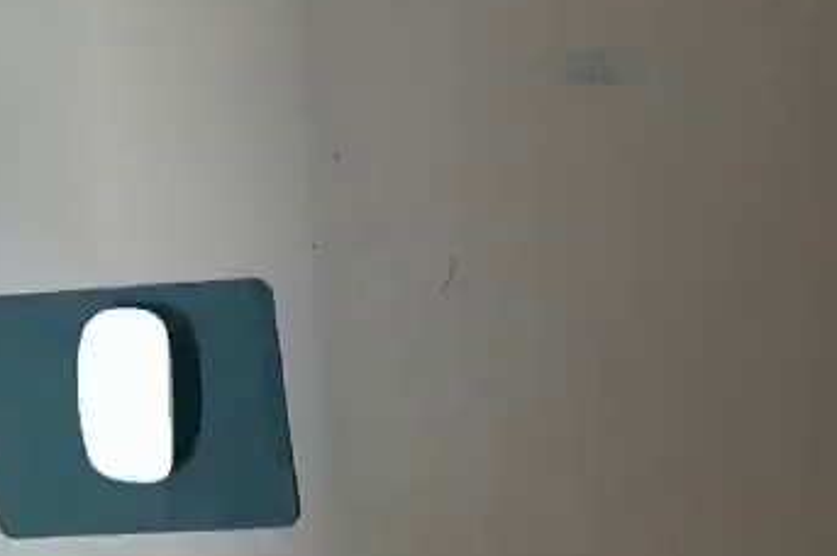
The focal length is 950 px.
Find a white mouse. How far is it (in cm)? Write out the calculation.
Position in the image: (123, 357)
Opposite edges: (124, 308), (124, 481)
Size in the image = 481 - 308 = 173 px
Real size ≈ 11.0 cm
Distance = focal length · real size / size in the image = 950 · 11.0 / 173 = 60.4 cm
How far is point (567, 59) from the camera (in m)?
0.550
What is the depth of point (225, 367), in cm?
59.8
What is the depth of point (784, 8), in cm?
53.7
